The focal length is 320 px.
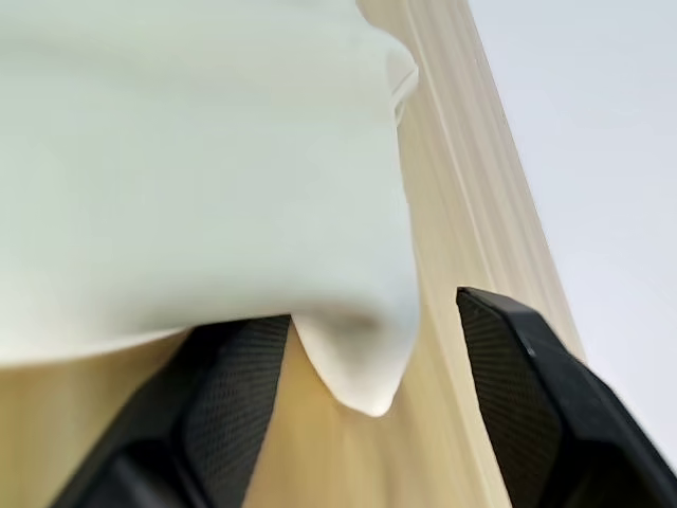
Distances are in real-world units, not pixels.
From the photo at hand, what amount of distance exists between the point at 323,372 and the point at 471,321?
47mm

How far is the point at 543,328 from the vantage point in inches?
2.65

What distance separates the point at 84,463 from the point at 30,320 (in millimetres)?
52

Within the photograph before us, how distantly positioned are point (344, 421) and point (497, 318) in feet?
0.215

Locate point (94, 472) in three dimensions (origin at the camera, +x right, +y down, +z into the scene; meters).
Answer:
(-0.037, 0.029, 0.046)

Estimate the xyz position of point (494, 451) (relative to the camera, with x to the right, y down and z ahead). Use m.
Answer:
(0.034, 0.041, 0.074)

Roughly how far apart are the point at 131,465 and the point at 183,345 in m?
0.020

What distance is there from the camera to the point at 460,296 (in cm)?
9.2

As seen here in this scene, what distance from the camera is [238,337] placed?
6.5 cm

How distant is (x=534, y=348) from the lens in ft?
0.206

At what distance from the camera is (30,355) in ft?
0.265

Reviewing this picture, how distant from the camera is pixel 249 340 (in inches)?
2.67

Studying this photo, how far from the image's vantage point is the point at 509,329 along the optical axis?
67mm

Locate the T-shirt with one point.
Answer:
[360, 349]

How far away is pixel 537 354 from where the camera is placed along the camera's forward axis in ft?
0.202
